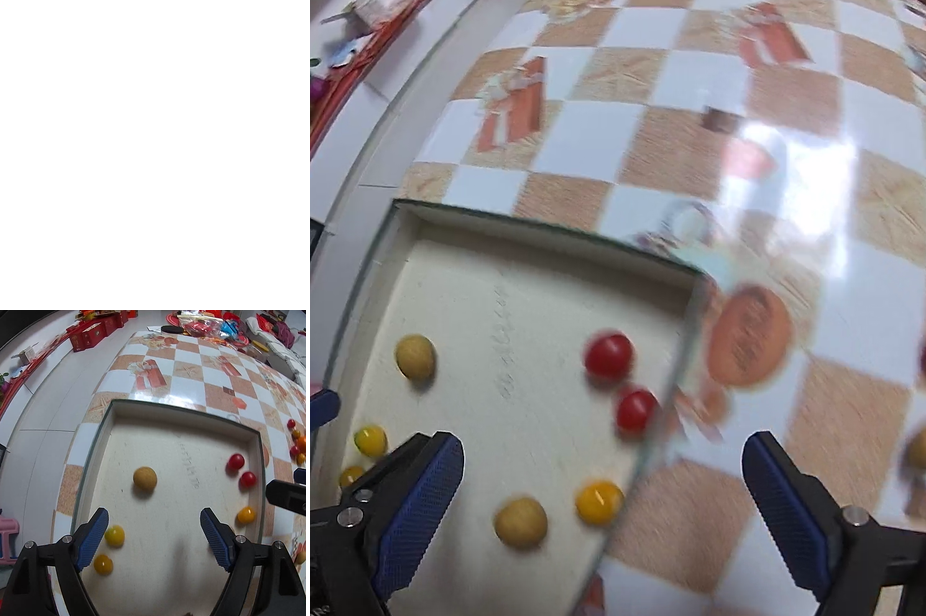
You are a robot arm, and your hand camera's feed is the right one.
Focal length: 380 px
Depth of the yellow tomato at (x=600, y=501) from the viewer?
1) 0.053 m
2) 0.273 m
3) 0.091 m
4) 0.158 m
4
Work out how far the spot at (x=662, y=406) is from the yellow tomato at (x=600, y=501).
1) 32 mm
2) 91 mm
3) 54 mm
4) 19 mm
3
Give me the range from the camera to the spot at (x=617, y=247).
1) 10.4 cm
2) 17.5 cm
2
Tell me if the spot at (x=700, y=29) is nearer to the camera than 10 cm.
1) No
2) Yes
1
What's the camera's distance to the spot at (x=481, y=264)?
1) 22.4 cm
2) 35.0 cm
1
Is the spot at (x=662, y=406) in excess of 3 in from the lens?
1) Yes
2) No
1
